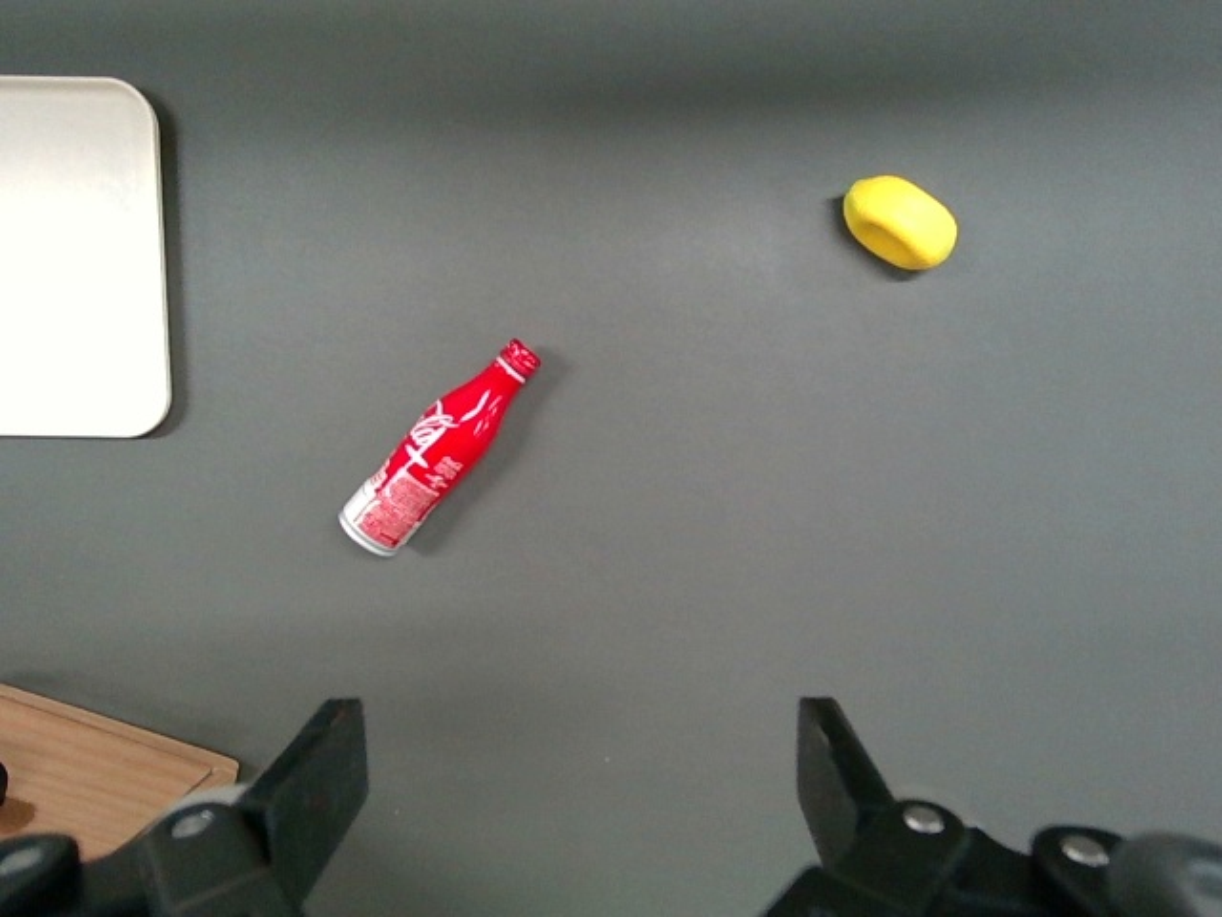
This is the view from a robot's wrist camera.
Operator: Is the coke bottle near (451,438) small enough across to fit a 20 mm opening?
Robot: No.
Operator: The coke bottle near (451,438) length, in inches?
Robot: 7.3 in.
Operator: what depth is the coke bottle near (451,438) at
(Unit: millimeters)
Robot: 513 mm.
